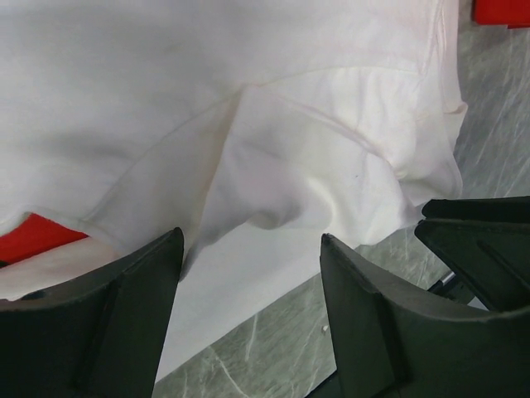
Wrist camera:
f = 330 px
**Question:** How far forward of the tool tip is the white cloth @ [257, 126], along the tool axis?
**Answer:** Something like 5.8 cm.

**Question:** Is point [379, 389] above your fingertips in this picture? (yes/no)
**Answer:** No.

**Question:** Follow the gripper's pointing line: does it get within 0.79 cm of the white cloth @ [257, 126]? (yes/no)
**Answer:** no

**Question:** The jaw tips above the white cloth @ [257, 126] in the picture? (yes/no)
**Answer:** No.

